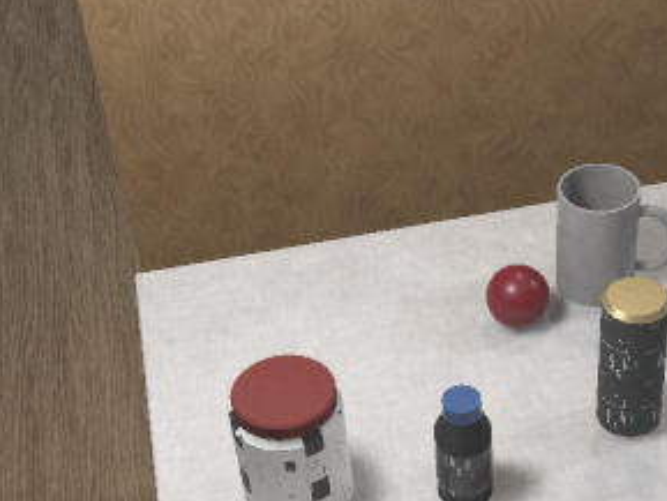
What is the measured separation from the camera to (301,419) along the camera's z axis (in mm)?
1008

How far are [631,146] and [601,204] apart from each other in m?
0.405

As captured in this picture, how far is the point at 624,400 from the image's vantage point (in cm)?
108.9

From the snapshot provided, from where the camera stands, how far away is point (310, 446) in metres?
1.016

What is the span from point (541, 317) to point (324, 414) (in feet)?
0.921

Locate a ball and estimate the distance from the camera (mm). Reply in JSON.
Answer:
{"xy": [518, 296], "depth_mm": 1195}

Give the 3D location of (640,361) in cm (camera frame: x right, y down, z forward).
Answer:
(23.6, 8.5, 106.0)

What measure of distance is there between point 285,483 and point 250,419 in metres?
0.061

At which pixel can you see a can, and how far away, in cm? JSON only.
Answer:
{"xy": [633, 356], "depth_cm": 105.7}

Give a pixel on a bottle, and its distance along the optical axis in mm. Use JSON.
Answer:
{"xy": [462, 449], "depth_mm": 1033}

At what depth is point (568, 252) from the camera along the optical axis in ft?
4.013

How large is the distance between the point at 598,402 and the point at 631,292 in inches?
4.37

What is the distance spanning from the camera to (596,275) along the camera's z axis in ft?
4.011

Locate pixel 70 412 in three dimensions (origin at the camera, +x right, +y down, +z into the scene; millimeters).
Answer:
(-455, 281, 2455)

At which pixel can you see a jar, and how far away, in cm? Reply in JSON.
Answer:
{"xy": [291, 442], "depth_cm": 101.3}

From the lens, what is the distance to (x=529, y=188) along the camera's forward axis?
1.652m

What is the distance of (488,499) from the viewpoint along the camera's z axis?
3.550 ft

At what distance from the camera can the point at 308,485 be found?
40.94 inches
